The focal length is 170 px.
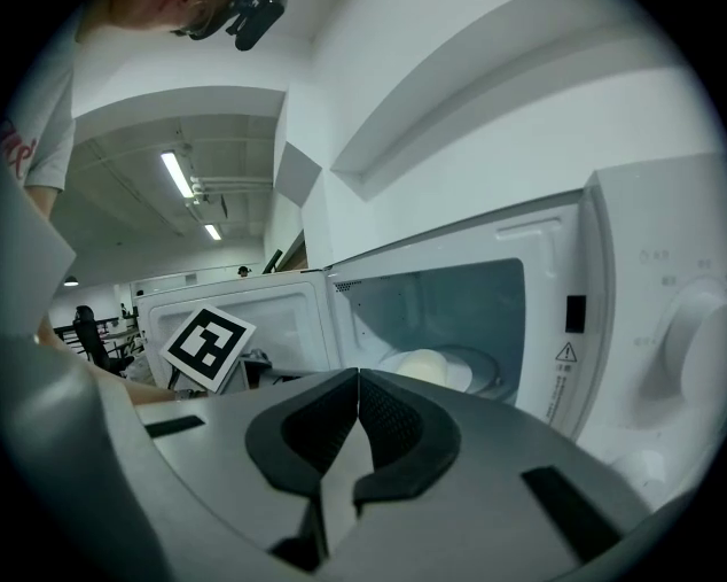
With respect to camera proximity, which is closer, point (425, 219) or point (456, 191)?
point (456, 191)

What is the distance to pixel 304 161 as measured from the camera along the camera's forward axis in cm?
63.5

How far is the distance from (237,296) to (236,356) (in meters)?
0.177

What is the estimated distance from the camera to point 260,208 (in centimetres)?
348.2

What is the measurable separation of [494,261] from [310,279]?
0.274 metres

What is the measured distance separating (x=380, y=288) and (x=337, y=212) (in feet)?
1.471

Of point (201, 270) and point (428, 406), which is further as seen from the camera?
point (201, 270)

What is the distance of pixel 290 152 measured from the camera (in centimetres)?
60.7

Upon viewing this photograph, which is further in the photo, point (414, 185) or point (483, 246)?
point (414, 185)

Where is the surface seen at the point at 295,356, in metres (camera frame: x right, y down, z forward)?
(-0.126, 0.122, 0.298)

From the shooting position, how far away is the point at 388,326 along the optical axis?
1.376 feet

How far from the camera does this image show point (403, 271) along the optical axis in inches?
6.80

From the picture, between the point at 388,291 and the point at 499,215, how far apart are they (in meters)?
0.327

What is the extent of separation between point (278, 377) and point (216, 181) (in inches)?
135.22

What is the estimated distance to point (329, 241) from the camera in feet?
2.233

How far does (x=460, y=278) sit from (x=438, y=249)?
29.6cm

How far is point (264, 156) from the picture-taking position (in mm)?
2102

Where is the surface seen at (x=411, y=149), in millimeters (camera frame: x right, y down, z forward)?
(167, -488, 484)

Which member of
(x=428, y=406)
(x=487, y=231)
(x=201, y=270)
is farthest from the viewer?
(x=201, y=270)

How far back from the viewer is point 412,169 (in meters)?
0.504

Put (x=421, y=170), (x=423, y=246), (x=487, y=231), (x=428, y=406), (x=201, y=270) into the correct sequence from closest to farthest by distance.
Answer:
(x=428, y=406), (x=487, y=231), (x=423, y=246), (x=421, y=170), (x=201, y=270)

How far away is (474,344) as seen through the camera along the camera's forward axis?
34.0 centimetres

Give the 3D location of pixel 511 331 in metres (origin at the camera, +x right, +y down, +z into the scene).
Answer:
(0.303, 0.085, 0.287)
